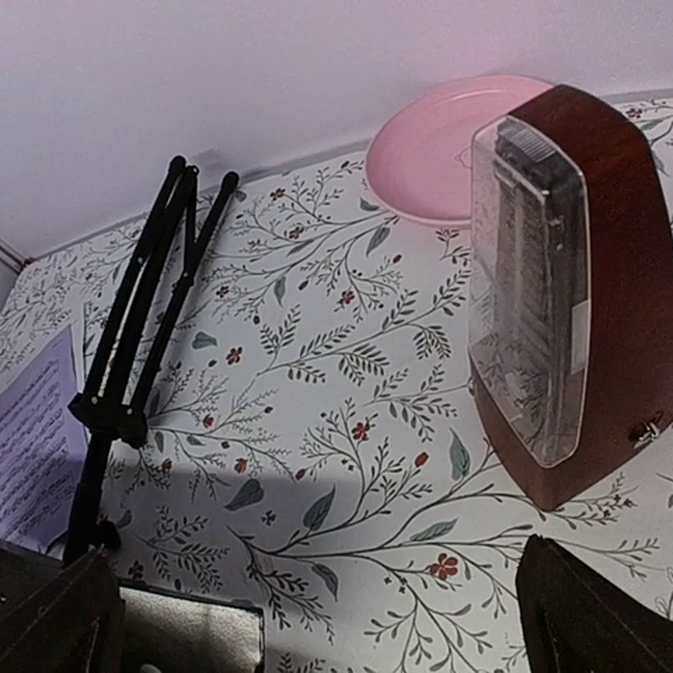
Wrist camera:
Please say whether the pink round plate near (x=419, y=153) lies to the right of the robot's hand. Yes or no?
Yes.
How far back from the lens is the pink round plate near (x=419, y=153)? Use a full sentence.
The camera's distance to the pink round plate near (x=419, y=153) comes out to 41.5 centimetres.
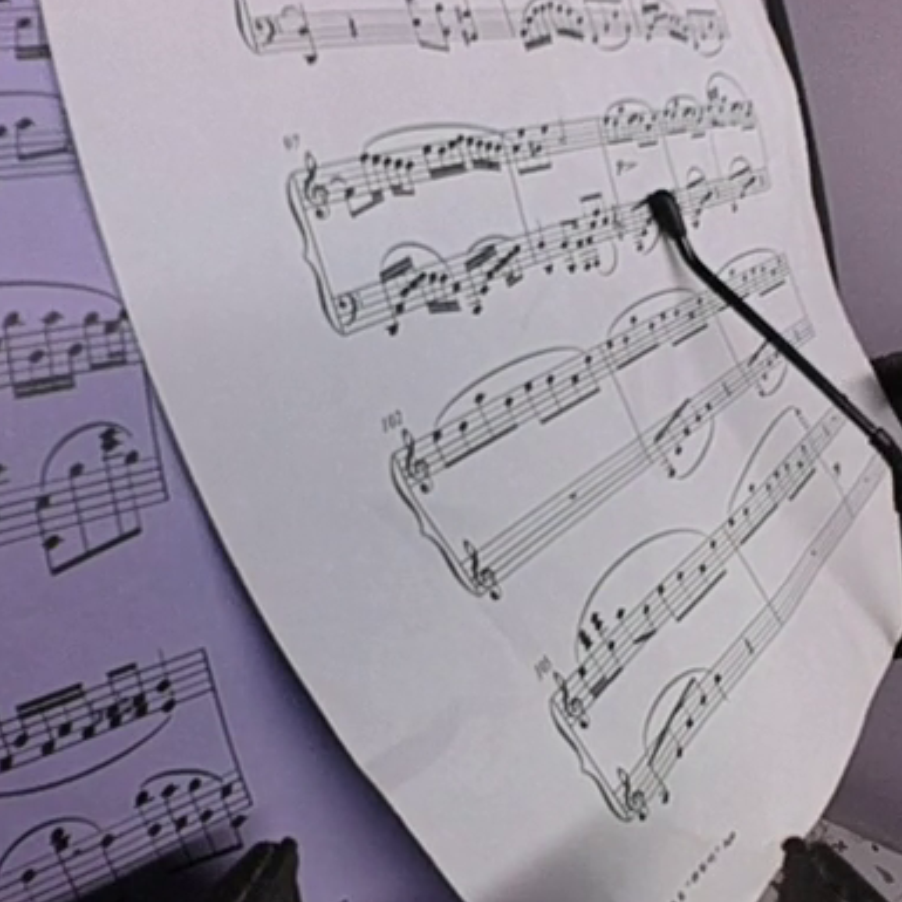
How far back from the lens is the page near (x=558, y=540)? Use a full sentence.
The camera's distance to the page near (x=558, y=540) comes out to 14.3 centimetres.
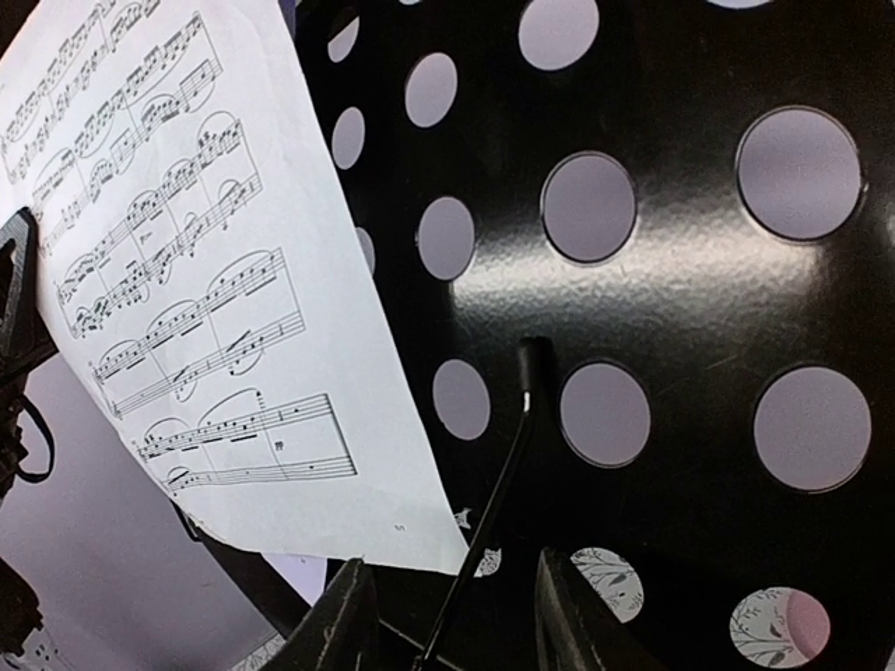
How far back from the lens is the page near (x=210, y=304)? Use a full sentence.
The camera's distance to the page near (x=210, y=304) comes out to 15.0 centimetres.
